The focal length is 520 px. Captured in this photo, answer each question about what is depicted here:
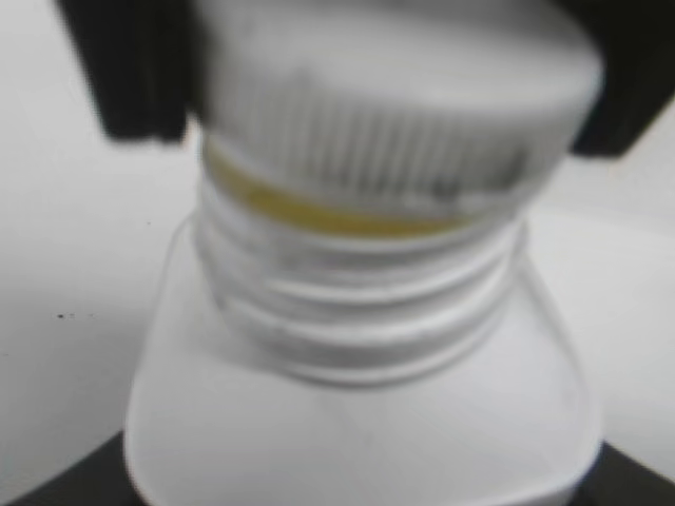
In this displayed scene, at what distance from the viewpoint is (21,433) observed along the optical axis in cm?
12.7

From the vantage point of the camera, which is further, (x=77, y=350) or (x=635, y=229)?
(x=635, y=229)

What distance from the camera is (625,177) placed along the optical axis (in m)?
0.257

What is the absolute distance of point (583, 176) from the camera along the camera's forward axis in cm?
25.3

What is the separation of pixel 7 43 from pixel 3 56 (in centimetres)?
1.1

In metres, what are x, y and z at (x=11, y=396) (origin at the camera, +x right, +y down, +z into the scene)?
(-0.085, 0.041, 0.134)

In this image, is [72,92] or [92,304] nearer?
[92,304]

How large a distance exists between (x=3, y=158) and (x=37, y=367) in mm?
91

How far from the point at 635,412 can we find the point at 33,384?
0.582 ft

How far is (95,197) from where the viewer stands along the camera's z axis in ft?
0.611

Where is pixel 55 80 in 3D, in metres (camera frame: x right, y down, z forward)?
(-0.123, -0.068, 0.226)

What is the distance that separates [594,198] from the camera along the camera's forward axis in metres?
0.242

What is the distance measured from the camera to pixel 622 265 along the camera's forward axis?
212 mm

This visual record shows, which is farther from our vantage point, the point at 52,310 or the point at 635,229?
the point at 635,229

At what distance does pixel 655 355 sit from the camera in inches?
7.21

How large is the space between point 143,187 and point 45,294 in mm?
54

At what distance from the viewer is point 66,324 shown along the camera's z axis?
0.496ft

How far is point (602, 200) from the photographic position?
0.793 feet

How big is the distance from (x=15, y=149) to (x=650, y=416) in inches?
9.41

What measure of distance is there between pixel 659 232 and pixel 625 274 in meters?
0.041

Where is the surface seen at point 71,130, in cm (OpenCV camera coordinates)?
(-10.7, -4.3, 20.7)
